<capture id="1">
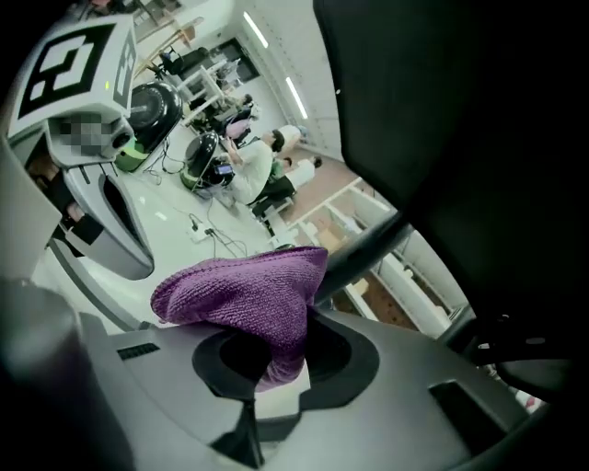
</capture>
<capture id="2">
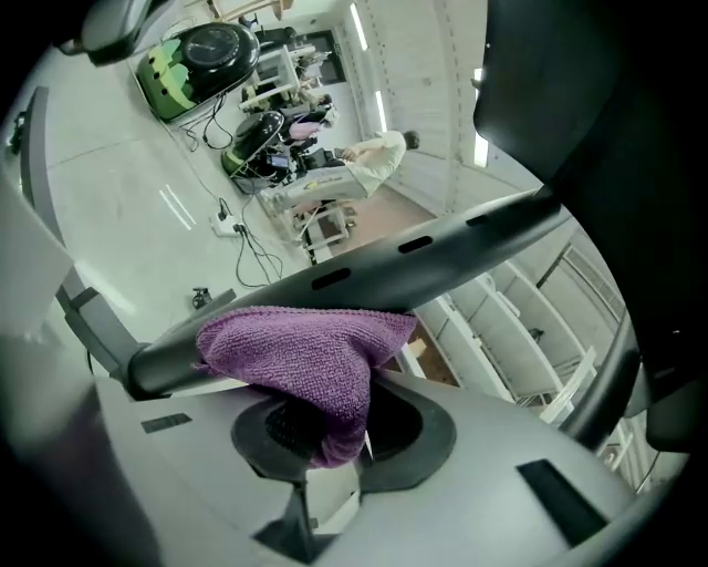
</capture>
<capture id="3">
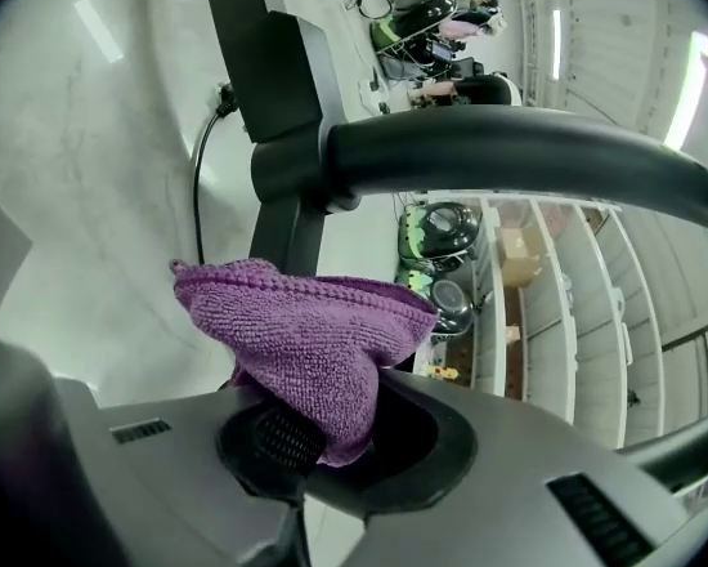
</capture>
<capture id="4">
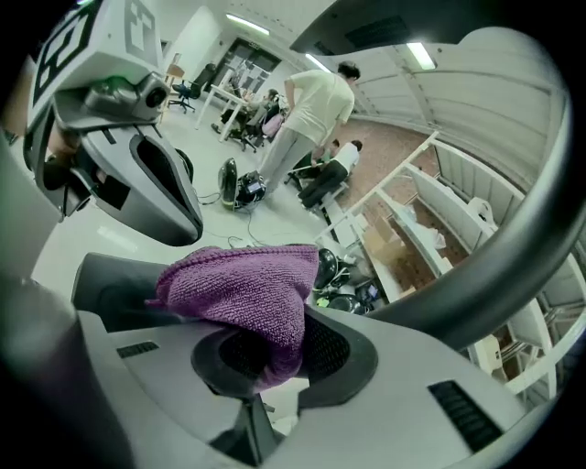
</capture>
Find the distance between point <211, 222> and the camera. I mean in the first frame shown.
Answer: 3.2 feet.
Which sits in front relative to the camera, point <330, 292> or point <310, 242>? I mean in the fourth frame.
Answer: Point <330, 292>.
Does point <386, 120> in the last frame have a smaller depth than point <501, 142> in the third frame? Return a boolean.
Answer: False
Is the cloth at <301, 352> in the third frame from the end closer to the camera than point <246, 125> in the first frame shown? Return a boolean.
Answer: True
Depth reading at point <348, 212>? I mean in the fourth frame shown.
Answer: 5.2 feet.
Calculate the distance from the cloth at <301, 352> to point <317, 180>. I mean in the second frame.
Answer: 5.0 feet.
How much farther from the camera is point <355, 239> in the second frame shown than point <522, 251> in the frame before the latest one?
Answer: 6.8 feet.
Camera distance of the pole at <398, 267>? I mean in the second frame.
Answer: 0.3 feet.
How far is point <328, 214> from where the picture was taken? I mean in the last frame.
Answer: 9.4 feet.
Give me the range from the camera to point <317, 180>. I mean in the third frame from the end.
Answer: 4.2 feet.
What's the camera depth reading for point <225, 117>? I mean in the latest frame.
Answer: 6.6 feet.
